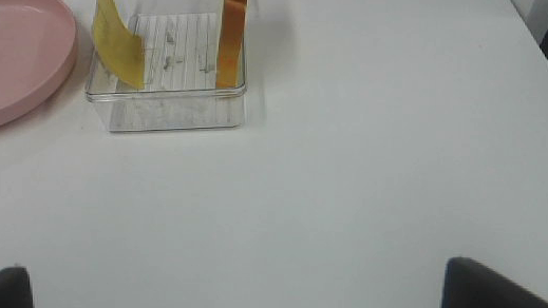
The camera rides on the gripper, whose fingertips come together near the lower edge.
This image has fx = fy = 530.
Query: how much do we translate the arm in the plane normal to the approach direction to target the cheese at column 118, row 39
Answer in inches.
Result: 4 in to the left and 0 in up
Query: Along the approach axis only, how far from the fingertips to the cheese at column 118, row 39 in inches?
Result: 16 in
